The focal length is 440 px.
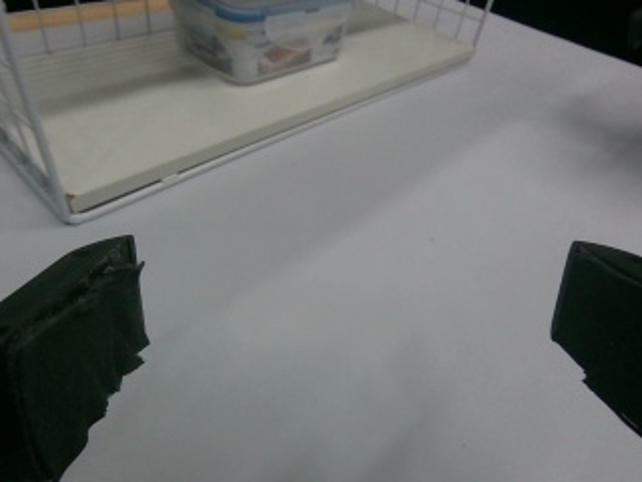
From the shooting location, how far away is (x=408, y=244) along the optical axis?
9.09 inches

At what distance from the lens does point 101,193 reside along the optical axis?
20.7 cm

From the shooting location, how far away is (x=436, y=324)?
0.639 ft

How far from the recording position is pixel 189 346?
169 mm

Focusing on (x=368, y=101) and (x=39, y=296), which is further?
(x=368, y=101)

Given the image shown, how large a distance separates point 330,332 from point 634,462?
12.1cm

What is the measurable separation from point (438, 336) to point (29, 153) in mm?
217

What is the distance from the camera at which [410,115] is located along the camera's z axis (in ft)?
1.102

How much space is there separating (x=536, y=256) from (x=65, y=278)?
23.2 centimetres

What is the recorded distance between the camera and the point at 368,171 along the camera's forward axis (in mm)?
273

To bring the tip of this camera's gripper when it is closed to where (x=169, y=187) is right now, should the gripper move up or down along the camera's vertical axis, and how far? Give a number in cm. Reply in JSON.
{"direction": "up", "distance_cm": 3.7}

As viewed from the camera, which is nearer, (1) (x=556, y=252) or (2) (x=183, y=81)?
(1) (x=556, y=252)

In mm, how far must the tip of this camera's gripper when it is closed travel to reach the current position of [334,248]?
107

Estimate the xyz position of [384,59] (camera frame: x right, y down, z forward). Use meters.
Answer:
(0.054, -0.155, 0.373)

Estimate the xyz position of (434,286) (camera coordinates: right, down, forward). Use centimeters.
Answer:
(5.4, 2.2, 21.1)

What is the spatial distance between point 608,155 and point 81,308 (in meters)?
0.378

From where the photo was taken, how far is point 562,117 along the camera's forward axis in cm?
37.2

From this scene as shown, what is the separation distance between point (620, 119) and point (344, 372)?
36.8cm

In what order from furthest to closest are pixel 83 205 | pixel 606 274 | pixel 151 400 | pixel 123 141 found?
pixel 123 141, pixel 83 205, pixel 151 400, pixel 606 274

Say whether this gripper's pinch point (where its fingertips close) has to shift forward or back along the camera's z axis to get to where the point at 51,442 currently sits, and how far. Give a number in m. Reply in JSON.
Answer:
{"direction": "back", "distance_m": 0.053}

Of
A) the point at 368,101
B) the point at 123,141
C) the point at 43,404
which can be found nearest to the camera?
the point at 43,404

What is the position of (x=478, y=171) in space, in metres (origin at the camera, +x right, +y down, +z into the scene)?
(0.104, -0.046, 0.292)

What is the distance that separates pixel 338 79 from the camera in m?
0.332

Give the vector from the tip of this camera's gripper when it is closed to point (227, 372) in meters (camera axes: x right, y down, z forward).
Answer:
(-0.041, 0.042, 0.050)

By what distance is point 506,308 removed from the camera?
8.20 inches

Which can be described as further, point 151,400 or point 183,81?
point 183,81

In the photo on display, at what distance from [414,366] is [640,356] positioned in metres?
0.110
